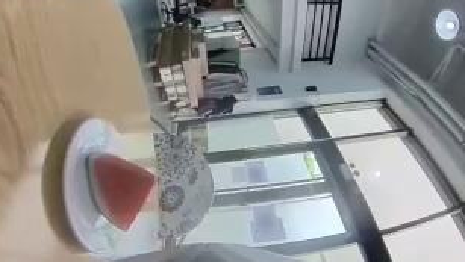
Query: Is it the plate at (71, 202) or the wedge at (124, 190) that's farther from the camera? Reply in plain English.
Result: Of the two, the plate at (71, 202) and the wedge at (124, 190), the farther is the wedge.
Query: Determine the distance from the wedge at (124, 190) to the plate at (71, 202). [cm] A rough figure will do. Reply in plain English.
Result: The plate at (71, 202) lies at a distance from the wedge at (124, 190) of about 5 cm.
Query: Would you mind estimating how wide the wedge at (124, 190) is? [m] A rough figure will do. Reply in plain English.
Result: The real-world width of the wedge at (124, 190) is close to 0.07 m.
